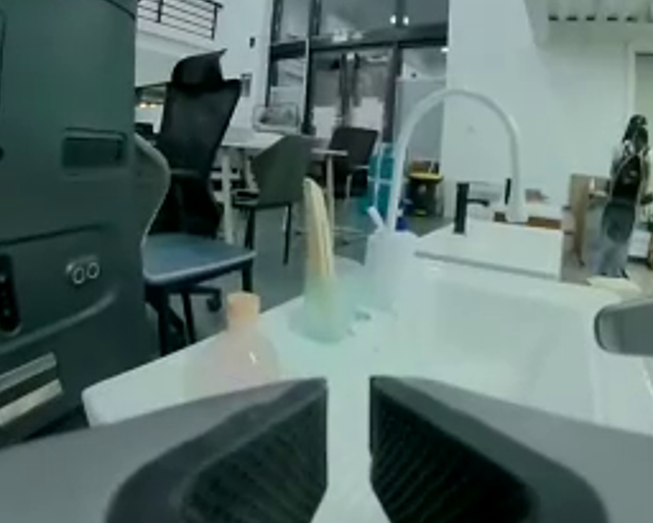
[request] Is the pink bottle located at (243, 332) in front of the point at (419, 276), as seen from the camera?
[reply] Yes
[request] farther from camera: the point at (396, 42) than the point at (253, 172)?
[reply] Yes
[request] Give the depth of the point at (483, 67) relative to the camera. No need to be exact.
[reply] 3.9 meters
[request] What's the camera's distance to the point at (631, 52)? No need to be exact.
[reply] 3.1 meters
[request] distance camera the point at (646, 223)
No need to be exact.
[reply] 3.5 meters
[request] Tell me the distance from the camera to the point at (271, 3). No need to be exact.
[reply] 5.1 meters
